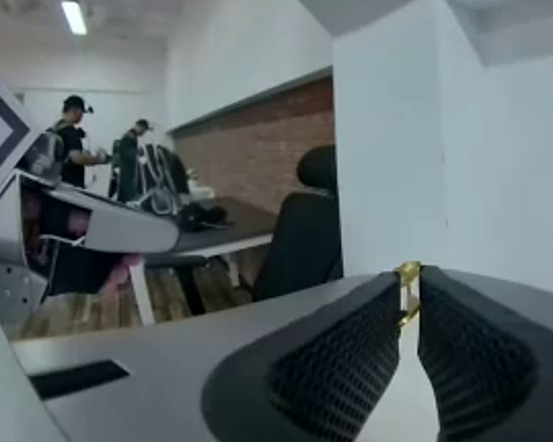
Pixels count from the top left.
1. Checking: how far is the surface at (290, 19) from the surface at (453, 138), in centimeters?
Around 97.1 centimeters, point to point.
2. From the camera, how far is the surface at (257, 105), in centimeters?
That's 185.5 centimeters.
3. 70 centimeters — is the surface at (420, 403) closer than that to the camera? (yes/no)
yes
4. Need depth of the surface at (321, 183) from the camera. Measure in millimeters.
Around 1172 millimeters.
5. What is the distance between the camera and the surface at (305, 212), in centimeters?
Depth: 121.8 centimeters.
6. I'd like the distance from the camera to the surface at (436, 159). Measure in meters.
I'd estimate 0.547 meters.
